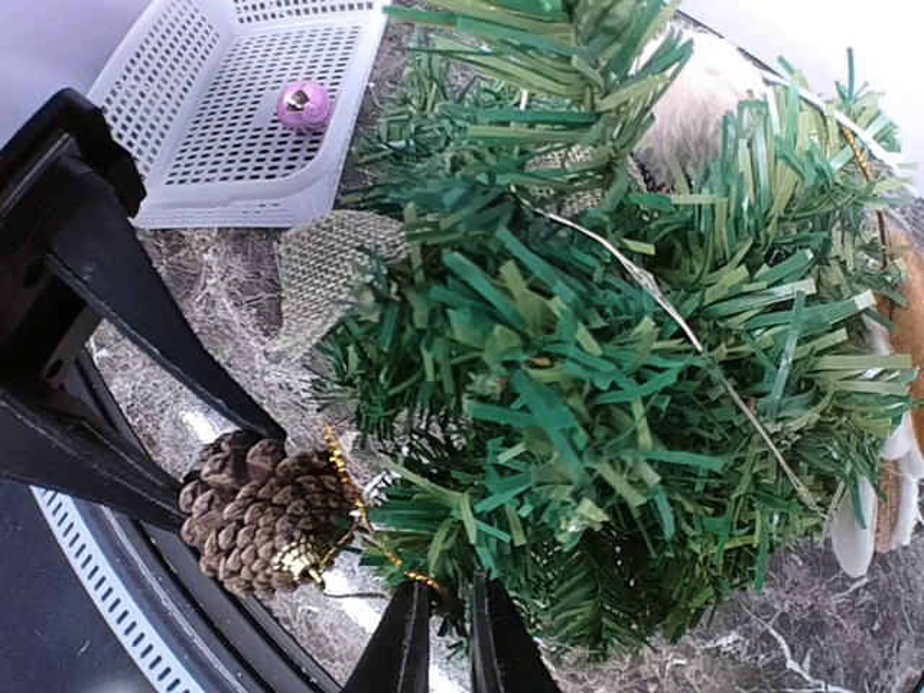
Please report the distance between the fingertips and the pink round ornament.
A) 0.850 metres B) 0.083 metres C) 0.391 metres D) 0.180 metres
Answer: C
